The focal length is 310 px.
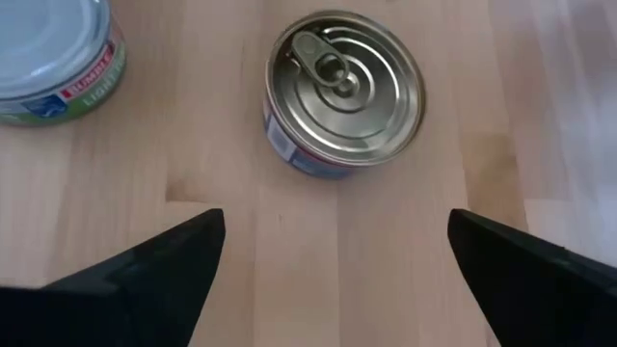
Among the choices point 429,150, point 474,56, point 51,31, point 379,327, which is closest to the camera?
point 51,31

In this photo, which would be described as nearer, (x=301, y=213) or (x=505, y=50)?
(x=301, y=213)

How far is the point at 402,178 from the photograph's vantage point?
202mm

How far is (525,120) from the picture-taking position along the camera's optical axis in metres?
0.241

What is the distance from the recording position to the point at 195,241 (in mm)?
84

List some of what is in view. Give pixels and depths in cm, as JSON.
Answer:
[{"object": "gold-topped can", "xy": [344, 92], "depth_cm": 15.9}]

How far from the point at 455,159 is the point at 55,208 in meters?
0.237

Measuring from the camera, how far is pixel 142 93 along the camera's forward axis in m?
0.176

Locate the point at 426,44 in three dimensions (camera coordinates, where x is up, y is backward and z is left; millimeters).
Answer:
(98, -235, -90)

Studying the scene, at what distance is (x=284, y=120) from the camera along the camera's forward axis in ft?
0.487

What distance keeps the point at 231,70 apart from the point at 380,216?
0.128 meters

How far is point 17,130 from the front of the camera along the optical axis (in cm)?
15.7

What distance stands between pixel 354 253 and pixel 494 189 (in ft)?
0.376

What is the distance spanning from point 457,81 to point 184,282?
23.2 centimetres

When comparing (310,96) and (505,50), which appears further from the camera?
(505,50)

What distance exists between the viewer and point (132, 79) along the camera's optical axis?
176mm

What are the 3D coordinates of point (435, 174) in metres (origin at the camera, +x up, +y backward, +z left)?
(-0.001, -0.209, -0.086)

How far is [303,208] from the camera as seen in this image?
0.182m
